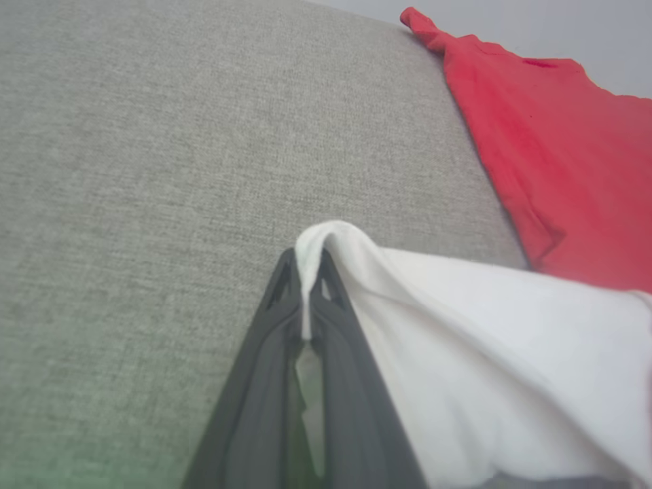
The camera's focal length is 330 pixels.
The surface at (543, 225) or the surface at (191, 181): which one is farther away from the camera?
The surface at (543, 225).
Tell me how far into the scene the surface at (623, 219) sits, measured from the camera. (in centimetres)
15.5 cm.
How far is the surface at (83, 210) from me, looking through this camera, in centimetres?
10.0 cm.
